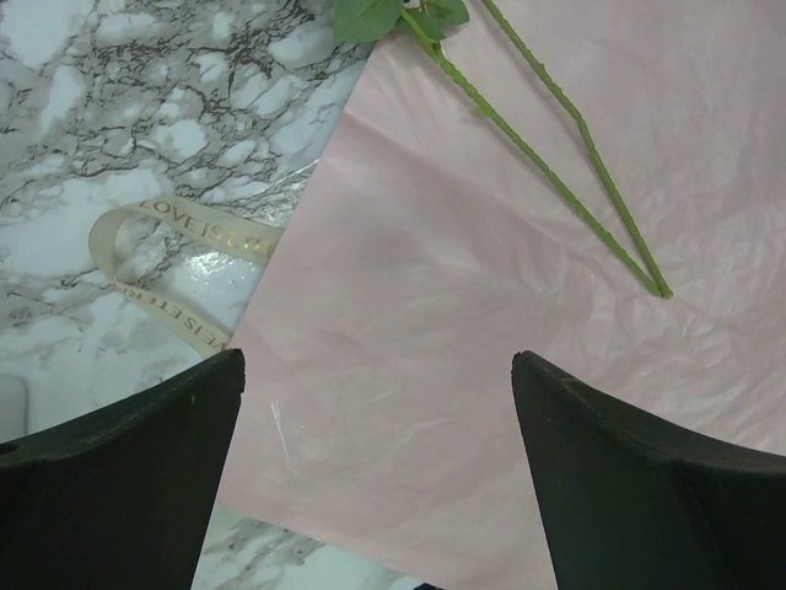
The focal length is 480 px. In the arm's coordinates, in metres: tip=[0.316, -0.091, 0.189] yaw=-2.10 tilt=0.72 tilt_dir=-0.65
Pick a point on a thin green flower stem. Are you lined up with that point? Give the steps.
Thin green flower stem: at (615, 197)
Where the gripper would land, going straight down: (361, 290)
Offset right in the picture ~ 0.171 m
Offset up in the picture ~ 0.060 m
Picture right, in the arm's axes = (cos(yaw), sin(yaw)) = (cos(-2.10), sin(-2.10)) = (-0.505, -0.863)
Picture up, in the arm's axes = (-sin(yaw), cos(yaw)) = (0.863, -0.505)
Move = offset right * picture right + offset up * picture up = 0.171 * (-0.505, -0.863) + 0.060 * (0.863, -0.505) = (-0.035, -0.178) m
Target = tip + move = (0.316, -0.091) + (-0.035, -0.178) = (0.281, -0.269) m
Distance to move = sqrt((-0.035)**2 + (-0.178)**2) = 0.181 m
Lined up (within 0.02 m)? 0.181 >= 0.02, so no
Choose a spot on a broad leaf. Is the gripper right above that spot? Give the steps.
Broad leaf: at (361, 19)
Where the gripper would land, going straight down: (361, 290)
Offset right in the picture ~ 0.001 m
Offset up in the picture ~ 0.150 m
Picture right, in the arm's axes = (cos(yaw), sin(yaw)) = (cos(-2.10), sin(-2.10)) = (-0.505, -0.863)
Picture up, in the arm's axes = (-sin(yaw), cos(yaw)) = (0.863, -0.505)
Move = offset right * picture right + offset up * picture up = 0.001 * (-0.505, -0.863) + 0.150 * (0.863, -0.505) = (0.129, -0.077) m
Target = tip + move = (0.316, -0.091) + (0.129, -0.077) = (0.445, -0.168) m
Distance to move = sqrt(0.129**2 + (-0.077)**2) = 0.150 m
Lined up (within 0.02 m)? 0.150 >= 0.02, so no
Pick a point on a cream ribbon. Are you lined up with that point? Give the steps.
Cream ribbon: at (230, 234)
Where the gripper would land, going straight down: (361, 290)
Offset right in the picture ~ -0.082 m
Offset up in the picture ~ 0.037 m
Picture right, in the arm's axes = (cos(yaw), sin(yaw)) = (cos(-2.10), sin(-2.10)) = (-0.505, -0.863)
Picture up, in the arm's axes = (-sin(yaw), cos(yaw)) = (0.863, -0.505)
Move = offset right * picture right + offset up * picture up = -0.082 * (-0.505, -0.863) + 0.037 * (0.863, -0.505) = (0.073, 0.052) m
Target = tip + move = (0.316, -0.091) + (0.073, 0.052) = (0.389, -0.039) m
Distance to move = sqrt(0.073**2 + 0.052**2) = 0.090 m
Lined up (within 0.02 m)? 0.090 >= 0.02, so no
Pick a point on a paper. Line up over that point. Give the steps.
Paper: at (430, 261)
Where the gripper would land, going straight down: (361, 290)
Offset right in the picture ~ 0.045 m
Offset up in the picture ~ 0.018 m
Picture right, in the arm's axes = (cos(yaw), sin(yaw)) = (cos(-2.10), sin(-2.10)) = (-0.505, -0.863)
Picture up, in the arm's axes = (-sin(yaw), cos(yaw)) = (0.863, -0.505)
Move = offset right * picture right + offset up * picture up = 0.045 * (-0.505, -0.863) + 0.018 * (0.863, -0.505) = (-0.007, -0.048) m
Target = tip + move = (0.316, -0.091) + (-0.007, -0.048) = (0.309, -0.139) m
Distance to move = sqrt((-0.007)**2 + (-0.048)**2) = 0.049 m
Lined up before the move (within 0.02 m)? 0.049 >= 0.02, so no
